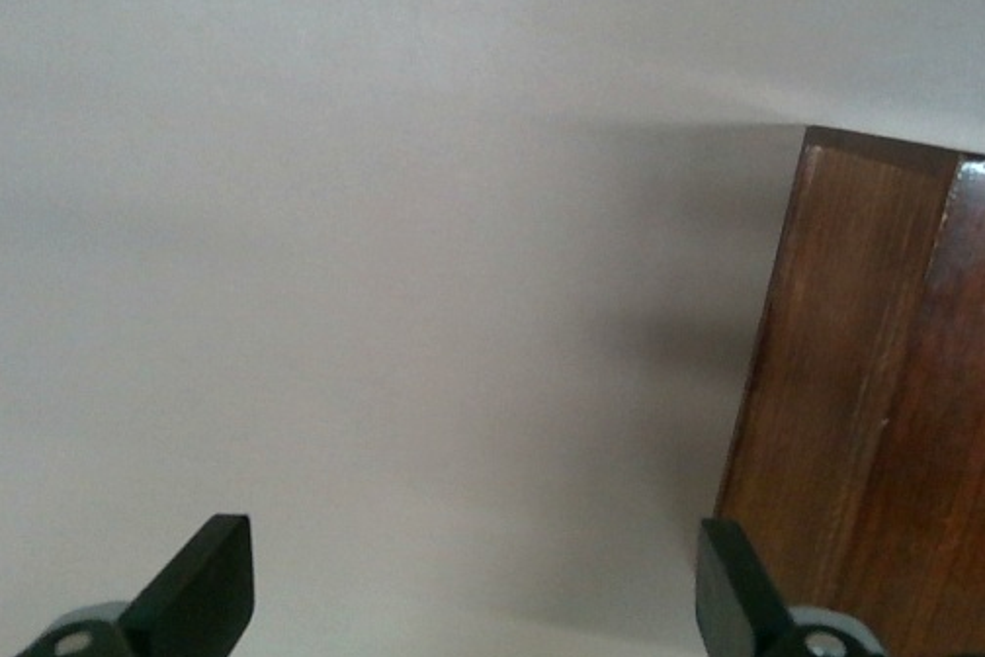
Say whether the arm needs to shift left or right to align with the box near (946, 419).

right

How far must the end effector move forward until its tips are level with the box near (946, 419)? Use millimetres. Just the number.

147

